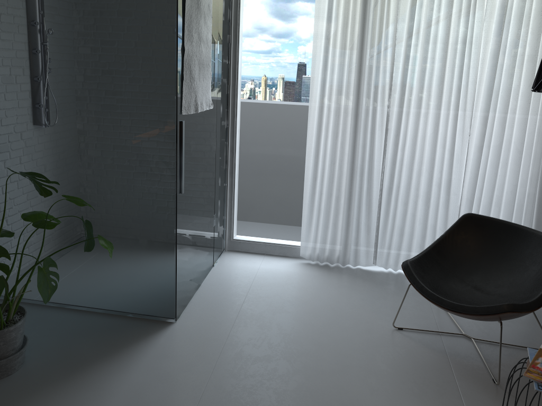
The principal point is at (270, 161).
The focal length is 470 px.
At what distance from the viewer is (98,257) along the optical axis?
2951 millimetres

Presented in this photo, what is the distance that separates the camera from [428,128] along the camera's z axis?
142 inches

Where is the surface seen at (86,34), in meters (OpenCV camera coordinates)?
(-1.06, -0.73, 2.68)

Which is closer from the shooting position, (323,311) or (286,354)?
(286,354)

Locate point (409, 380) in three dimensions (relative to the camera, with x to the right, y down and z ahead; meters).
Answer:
(0.74, 1.17, 2.50)

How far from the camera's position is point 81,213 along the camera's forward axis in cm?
291

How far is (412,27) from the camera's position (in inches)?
133

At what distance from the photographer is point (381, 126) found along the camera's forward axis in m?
3.60

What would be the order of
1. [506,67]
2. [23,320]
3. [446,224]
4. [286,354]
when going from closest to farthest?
[23,320], [286,354], [506,67], [446,224]

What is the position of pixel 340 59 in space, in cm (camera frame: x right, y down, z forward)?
(53, -78, 356)

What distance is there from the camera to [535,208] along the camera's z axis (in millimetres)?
3565

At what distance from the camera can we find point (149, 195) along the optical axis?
2808mm

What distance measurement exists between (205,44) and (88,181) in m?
1.15

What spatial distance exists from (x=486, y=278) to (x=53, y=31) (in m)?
3.04

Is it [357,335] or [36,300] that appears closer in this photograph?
[357,335]

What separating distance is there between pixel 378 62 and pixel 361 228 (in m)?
1.33

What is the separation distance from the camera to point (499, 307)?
243 centimetres

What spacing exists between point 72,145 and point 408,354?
2.35 meters

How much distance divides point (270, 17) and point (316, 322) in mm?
2311

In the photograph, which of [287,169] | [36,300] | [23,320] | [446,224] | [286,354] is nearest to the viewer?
[23,320]

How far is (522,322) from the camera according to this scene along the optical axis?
3.13m

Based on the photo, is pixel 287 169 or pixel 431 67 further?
pixel 287 169

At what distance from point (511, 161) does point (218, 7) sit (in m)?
2.46
